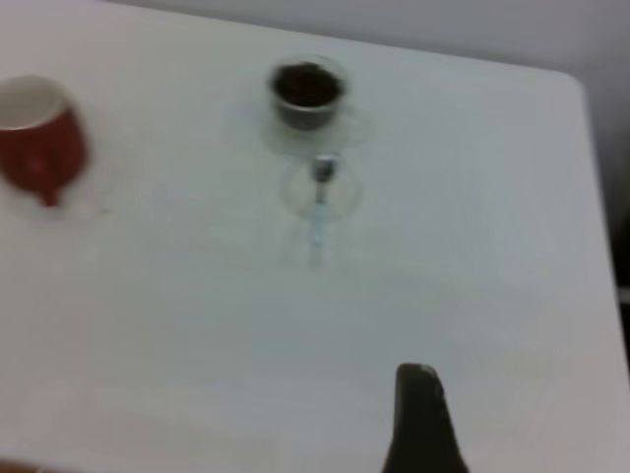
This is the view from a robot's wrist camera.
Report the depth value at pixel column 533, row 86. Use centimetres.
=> Approx. 74.9 centimetres.
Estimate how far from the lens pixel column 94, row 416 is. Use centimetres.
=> Approx. 48.0 centimetres.
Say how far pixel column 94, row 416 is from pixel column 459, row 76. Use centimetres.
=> Approx. 56.6 centimetres.
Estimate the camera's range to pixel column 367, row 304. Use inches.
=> Approx. 21.9 inches.
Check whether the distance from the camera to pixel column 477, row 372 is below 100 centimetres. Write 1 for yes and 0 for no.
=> 1
